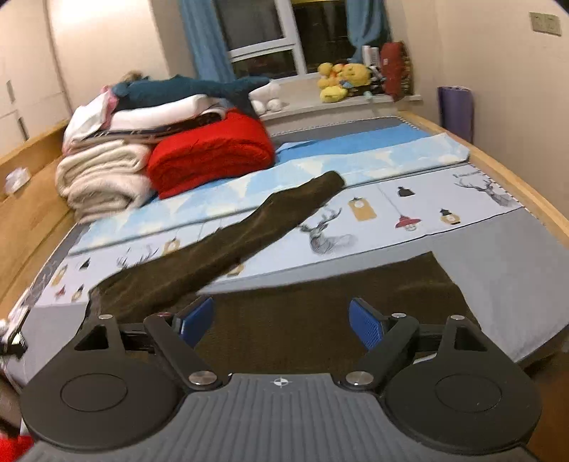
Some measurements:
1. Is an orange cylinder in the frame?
Nope.
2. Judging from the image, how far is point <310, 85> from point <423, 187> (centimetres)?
143.7 cm.
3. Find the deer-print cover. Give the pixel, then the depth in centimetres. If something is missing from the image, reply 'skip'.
<391, 210>, 73.8 cm
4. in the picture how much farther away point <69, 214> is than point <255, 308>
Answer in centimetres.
64.2 cm.
